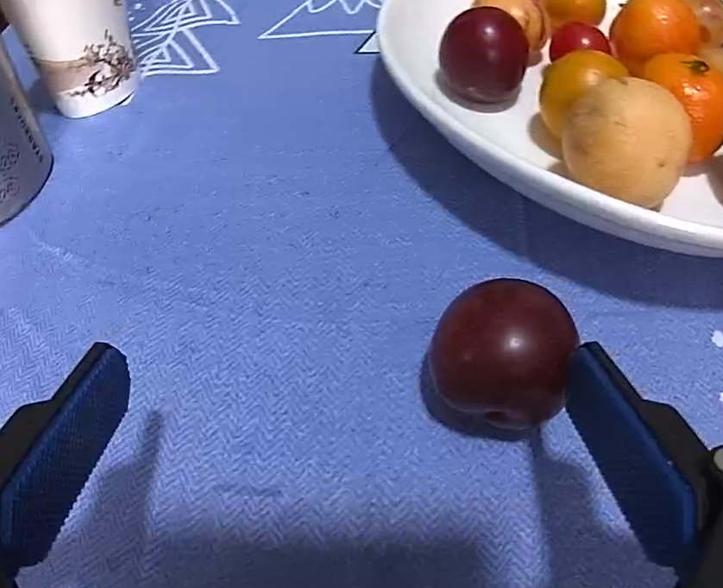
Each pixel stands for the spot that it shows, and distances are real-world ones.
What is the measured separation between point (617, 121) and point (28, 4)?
0.251 m

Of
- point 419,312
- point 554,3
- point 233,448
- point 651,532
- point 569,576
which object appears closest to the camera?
point 651,532

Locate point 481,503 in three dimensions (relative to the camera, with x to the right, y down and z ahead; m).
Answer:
(0.031, 0.056, 0.130)

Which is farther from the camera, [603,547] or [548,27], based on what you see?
[548,27]

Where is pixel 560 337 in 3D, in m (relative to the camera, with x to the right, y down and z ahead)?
(0.046, 0.011, 0.117)

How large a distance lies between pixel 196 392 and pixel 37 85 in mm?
247

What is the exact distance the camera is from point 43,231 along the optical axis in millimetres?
198

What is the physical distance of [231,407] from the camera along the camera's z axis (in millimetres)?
151

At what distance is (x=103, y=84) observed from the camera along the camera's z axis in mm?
236

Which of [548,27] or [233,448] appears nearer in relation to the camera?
[233,448]

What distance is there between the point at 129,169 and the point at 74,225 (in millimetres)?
37

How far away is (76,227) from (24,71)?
183 mm

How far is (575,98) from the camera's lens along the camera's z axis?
0.164 metres

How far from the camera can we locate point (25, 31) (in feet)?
0.650

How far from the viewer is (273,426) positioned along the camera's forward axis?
14.7cm

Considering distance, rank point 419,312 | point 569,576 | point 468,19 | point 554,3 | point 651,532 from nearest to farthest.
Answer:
1. point 651,532
2. point 569,576
3. point 419,312
4. point 468,19
5. point 554,3

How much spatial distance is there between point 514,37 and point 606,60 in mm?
40

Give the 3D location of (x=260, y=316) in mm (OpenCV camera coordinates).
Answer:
(-32, 8, 168)

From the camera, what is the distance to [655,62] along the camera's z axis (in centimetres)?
16.5

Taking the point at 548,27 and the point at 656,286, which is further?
the point at 548,27

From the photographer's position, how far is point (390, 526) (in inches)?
5.07

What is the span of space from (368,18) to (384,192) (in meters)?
0.145

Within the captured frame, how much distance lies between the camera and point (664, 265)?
0.543ft
